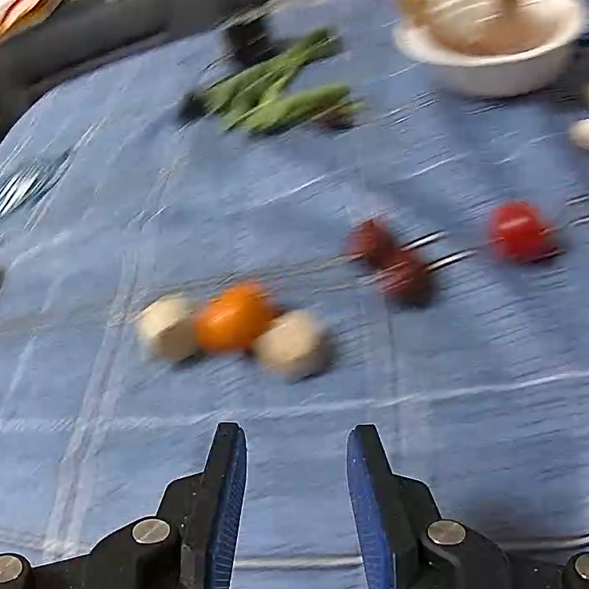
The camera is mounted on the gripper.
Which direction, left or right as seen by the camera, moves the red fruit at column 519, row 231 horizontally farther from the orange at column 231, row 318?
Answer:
Right
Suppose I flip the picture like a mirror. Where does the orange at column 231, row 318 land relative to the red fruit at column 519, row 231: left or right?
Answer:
Right
